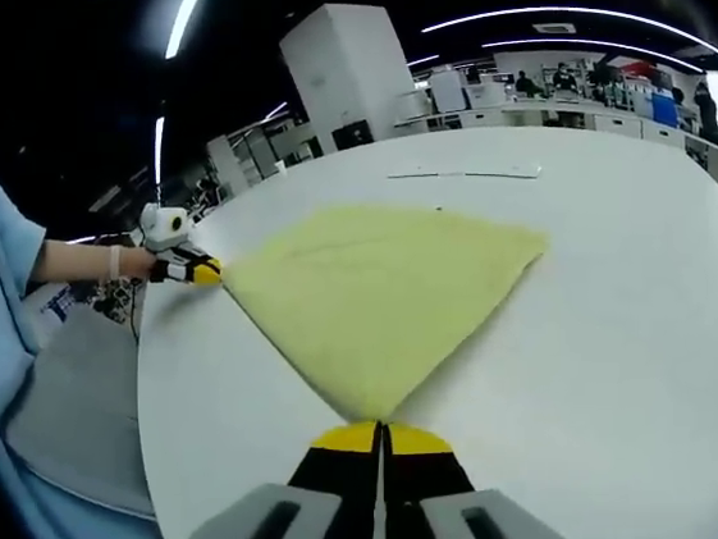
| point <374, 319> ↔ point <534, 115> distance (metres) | 4.328 |
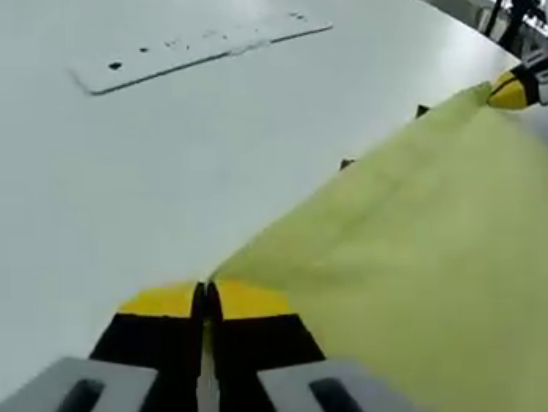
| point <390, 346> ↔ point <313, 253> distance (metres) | 0.055 |
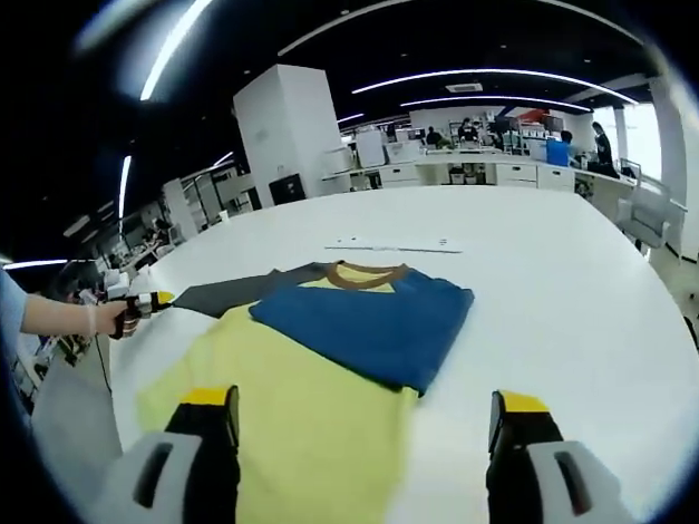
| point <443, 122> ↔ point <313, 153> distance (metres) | 4.260 |
